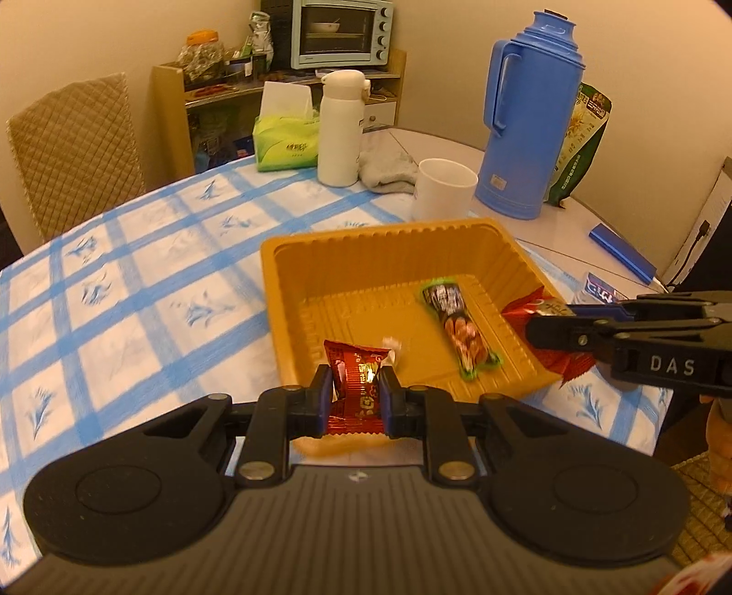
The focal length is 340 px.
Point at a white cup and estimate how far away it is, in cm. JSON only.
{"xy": [446, 184], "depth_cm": 40.5}
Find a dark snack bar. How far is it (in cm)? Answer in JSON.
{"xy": [443, 296], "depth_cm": 35.0}
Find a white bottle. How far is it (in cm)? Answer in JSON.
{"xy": [344, 87], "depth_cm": 42.8}
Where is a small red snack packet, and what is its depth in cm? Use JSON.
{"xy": [354, 364], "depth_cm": 15.6}
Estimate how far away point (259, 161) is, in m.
0.547
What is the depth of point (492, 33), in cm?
84.5
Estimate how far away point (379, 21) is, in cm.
103.6
